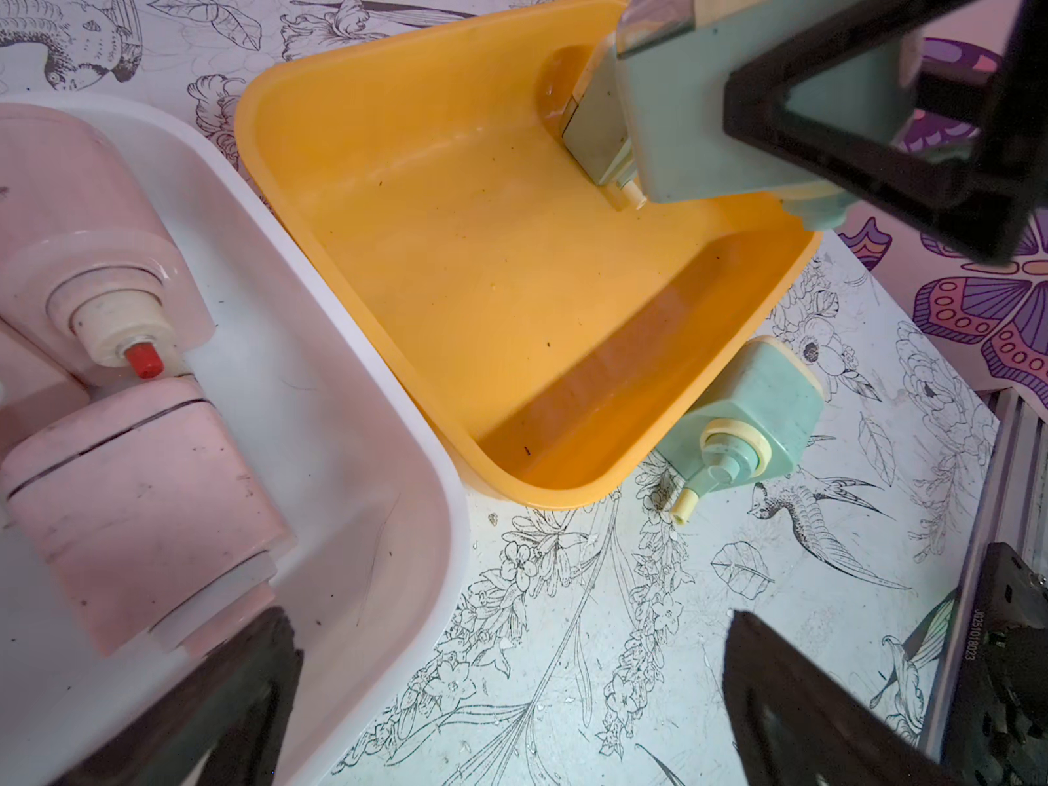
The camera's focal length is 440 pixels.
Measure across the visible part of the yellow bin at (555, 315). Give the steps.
Actual span ≈ 23.7 cm
Opposite edges: (375, 41), (686, 409)
Span in pixels = √((686 - 375)² + (409 - 41)²) = 482 px
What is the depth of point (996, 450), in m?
0.43
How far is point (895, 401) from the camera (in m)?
0.41
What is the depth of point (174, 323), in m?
0.19
